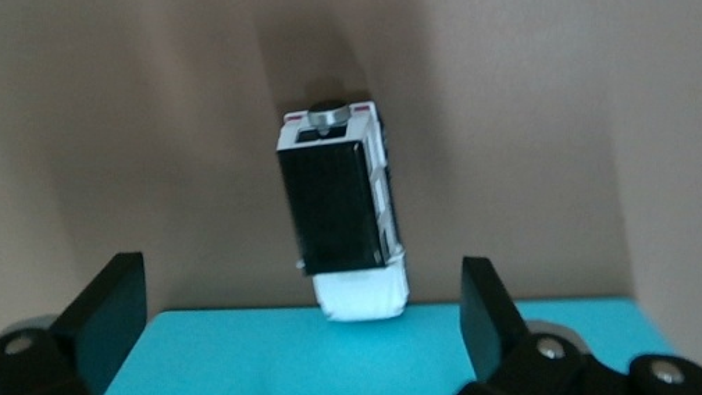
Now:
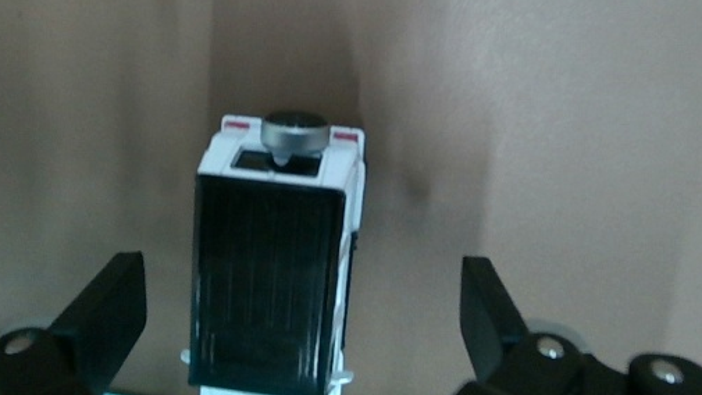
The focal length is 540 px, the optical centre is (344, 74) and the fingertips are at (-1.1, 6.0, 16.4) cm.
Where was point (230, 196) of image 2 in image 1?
[298, 160]
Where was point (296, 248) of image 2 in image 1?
[343, 180]
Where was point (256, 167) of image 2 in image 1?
[310, 139]
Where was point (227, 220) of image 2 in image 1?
[301, 174]
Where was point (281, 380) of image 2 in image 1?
[357, 260]
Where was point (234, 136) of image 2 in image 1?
[293, 125]
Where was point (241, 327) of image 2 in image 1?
[325, 233]
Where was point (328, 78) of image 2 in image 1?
[344, 74]
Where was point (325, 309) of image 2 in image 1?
[370, 212]
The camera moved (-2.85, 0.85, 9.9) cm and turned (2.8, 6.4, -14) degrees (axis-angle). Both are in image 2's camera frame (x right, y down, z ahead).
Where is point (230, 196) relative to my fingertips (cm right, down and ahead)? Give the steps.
Same point in image 1: (298, 160)
Lens distortion: small
Without the rotation = (298, 160) rotated by (-2.8, -6.4, 14) degrees = (213, 167)
Parallax in y = 167 - 196 = -29 px
Pixels from centre = 167 - 74 = 93 px
Depth = (focal length * move down - pixels from centre * move ahead) / parallax = (540 * 0.85 - 93 * 9.9) / (-29) = (459 - 920.7) / (-29) = -461.7 / (-29) = 15.9 cm
Right of the camera = (x - centre x) * depth / focal length = (230 - 344) * 15.9 / 540 = -3.4 cm
Down from the camera = (y - centre y) * depth / focal length = (196 - 74) * 15.9 / 540 = 3.6 cm
From the fingertips = (right, down, depth) - fingertips = (-3.4, 3.6, 15.9) - (-1.1, 6.0, 16.4) = (-2.3, -2.4, -0.5) cm
Between the fingers? no
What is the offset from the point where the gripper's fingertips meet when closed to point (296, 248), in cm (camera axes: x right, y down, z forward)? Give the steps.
Same point in image 1: (343, 180)
Lens distortion: small
Without the rotation = (343, 180) rotated by (-2.8, -6.4, 14) degrees = (253, 198)
Parallax in y = 198 - 248 = -50 px
Pixels from centre = 198 - 74 = 124 px
Depth = (focal length * move down - pixels from centre * move ahead) / parallax = (540 * 0.85 - 124 * 9.9) / (-50) = (459 - 1227.6) / (-50) = -768.6 / (-50) = 15.4 cm
Right of the camera = (x - centre x) * depth / focal length = (296 - 344) * 15.4 / 540 = -1.4 cm
Down from the camera = (y - centre y) * depth / focal length = (248 - 74) * 15.4 / 540 = 5.0 cm
From the fingertips = (right, down, depth) - fingertips = (-1.4, 5.0, 15.4) - (-1.1, 6.0, 16.4) = (-0.3, -1.0, -1.0) cm
Between the fingers? maybe
